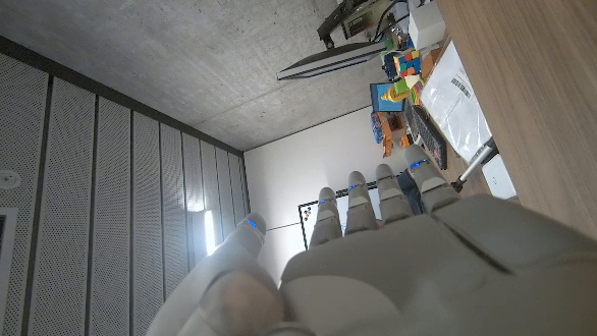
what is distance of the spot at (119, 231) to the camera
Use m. 1.22 metres
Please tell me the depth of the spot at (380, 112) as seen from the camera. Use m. 1.71 metres
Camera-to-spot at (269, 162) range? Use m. 2.50 metres
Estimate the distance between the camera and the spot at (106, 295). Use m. 1.09 metres
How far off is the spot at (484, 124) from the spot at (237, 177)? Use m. 2.20 metres
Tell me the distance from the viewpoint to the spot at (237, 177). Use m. 2.41 metres
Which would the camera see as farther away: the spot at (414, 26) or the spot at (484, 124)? the spot at (414, 26)
